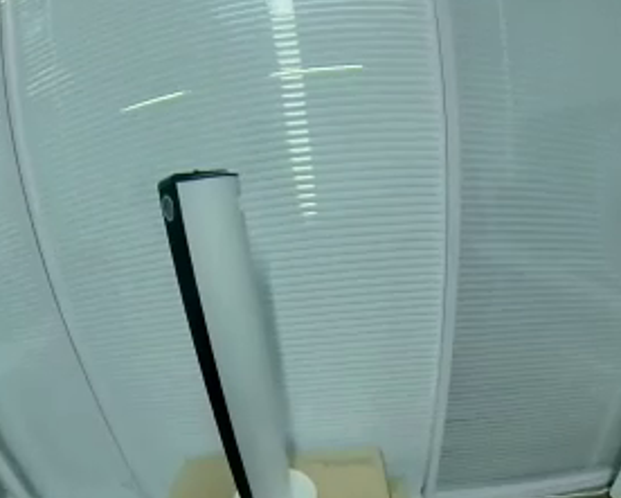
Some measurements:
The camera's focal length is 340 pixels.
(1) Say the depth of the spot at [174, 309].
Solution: 36.7 inches
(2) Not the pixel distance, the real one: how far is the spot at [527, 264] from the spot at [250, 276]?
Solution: 29.7 inches
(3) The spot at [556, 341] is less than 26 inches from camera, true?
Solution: no
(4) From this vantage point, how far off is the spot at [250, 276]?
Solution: 26.8 inches
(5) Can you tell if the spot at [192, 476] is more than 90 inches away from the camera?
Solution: no
